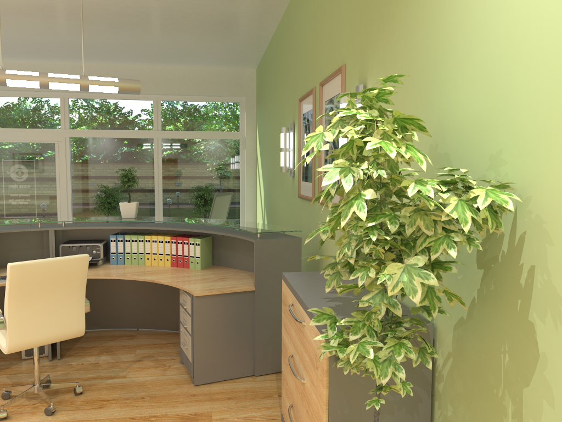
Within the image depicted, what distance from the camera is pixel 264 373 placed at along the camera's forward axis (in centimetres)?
383

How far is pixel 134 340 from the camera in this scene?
15.1ft

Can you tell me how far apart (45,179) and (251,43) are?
461 cm

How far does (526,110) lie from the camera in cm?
145

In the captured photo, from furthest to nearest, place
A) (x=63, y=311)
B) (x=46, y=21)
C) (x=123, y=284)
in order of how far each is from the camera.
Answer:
(x=46, y=21) → (x=123, y=284) → (x=63, y=311)

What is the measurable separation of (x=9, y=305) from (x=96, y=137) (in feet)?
21.4

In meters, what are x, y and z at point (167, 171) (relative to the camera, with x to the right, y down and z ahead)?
(-2.16, -0.75, 9.21)

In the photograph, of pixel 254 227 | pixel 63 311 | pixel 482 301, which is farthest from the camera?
pixel 254 227

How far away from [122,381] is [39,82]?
2.40 m

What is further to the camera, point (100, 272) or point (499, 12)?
point (100, 272)

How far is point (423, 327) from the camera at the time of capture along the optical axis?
5.10ft

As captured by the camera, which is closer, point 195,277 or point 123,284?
point 195,277

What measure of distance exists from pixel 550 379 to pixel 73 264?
279 cm

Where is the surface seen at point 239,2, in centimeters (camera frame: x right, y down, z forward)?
(-48, -236, 551)

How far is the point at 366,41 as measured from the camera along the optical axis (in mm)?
2871

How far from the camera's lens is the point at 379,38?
2.66m

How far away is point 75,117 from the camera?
8887 millimetres

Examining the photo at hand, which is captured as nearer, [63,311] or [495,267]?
[495,267]

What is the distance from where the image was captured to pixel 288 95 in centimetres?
561

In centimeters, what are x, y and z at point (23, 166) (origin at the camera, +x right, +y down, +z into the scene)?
(-467, -80, 882)

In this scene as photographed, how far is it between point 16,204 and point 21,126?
1.41 m

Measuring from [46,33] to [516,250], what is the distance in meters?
7.14

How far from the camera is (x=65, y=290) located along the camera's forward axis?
3206 millimetres
